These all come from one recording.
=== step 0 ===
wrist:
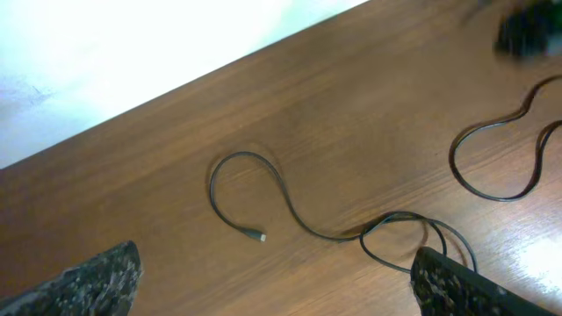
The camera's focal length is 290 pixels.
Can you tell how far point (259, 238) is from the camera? Looks like 496 millimetres.
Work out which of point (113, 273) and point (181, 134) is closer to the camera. Point (113, 273) is nearer.
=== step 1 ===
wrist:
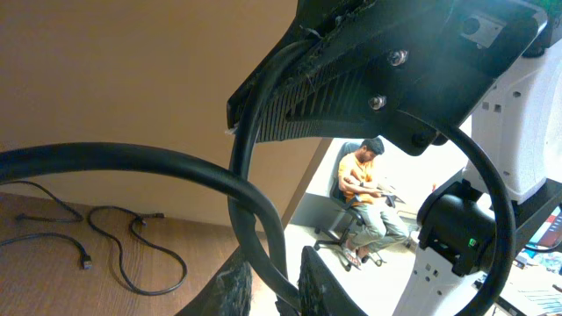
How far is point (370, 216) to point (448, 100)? 2638 millimetres
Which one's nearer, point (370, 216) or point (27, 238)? Closer: point (27, 238)
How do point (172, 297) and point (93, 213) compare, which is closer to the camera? That's point (172, 297).
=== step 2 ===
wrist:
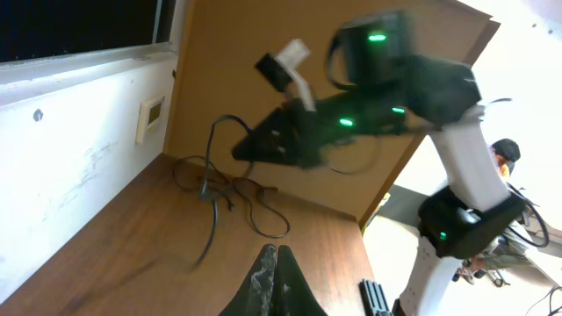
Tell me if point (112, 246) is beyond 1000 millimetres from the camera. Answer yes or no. no
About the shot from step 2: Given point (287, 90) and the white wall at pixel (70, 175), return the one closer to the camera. The closer one is point (287, 90).
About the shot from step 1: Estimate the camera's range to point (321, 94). About 107 millimetres.
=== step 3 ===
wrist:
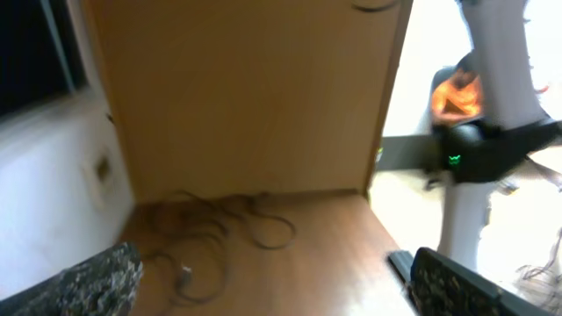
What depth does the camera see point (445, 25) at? 2476 millimetres, roughly.
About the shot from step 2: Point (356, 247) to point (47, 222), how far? approx 845 millimetres
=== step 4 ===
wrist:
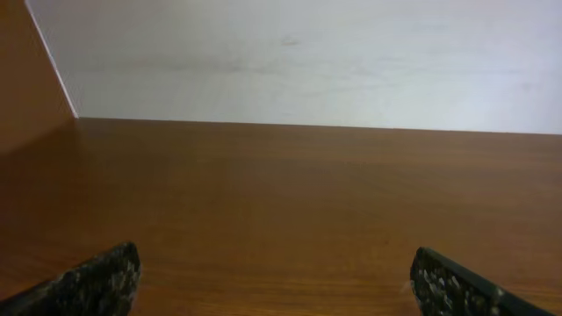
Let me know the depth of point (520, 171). 456 millimetres.
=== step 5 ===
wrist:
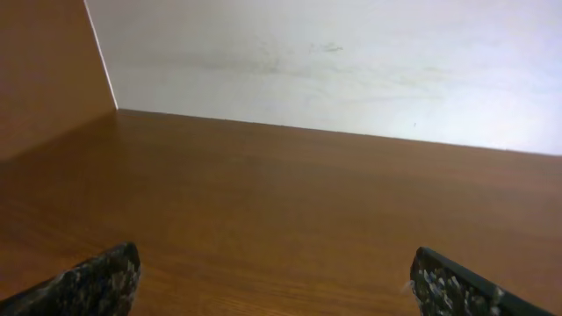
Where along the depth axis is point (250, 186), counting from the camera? It's roughly 435 millimetres from the lens.
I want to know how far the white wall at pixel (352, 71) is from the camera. 554 millimetres.
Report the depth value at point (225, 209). Somewhere near 386 millimetres.
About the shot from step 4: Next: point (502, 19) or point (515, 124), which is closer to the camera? Should be point (502, 19).
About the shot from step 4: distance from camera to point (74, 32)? 584 millimetres, roughly.
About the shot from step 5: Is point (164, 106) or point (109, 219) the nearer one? It looks like point (109, 219) is nearer.
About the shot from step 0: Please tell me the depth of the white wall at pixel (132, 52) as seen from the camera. 467 millimetres from the camera.
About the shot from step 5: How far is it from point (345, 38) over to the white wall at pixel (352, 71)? It's about 63 millimetres.
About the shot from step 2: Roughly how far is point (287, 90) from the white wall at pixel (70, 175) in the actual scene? Around 493 millimetres.
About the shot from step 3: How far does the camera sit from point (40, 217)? The camera is 507 millimetres from point (40, 217).
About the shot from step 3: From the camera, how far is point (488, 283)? Looks like 69 millimetres.
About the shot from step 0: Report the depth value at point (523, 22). 335 millimetres from the camera.
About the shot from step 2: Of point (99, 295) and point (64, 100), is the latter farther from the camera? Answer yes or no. no
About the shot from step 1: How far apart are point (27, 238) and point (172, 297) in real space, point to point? They're about 303 millimetres apart.
